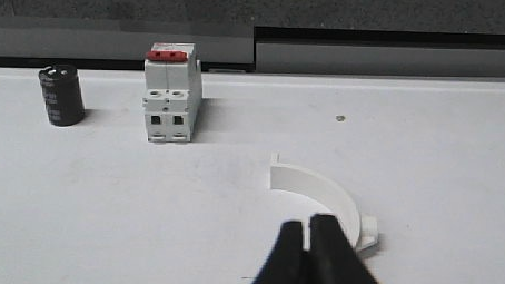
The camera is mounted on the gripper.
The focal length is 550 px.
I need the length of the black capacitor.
Looks like 2.0 inches.
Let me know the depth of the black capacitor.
That's 18.3 inches.
